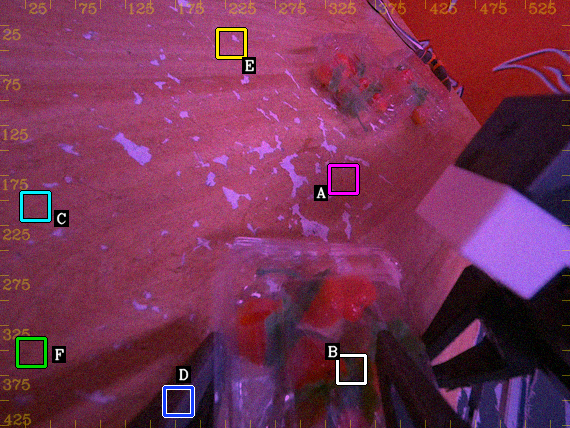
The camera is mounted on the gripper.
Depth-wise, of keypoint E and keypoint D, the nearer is keypoint D.
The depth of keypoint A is 195 mm.
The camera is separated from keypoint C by 99 mm.
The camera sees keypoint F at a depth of 84 mm.
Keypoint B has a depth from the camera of 101 mm.
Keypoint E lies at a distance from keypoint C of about 169 mm.
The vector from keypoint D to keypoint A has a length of 166 mm.
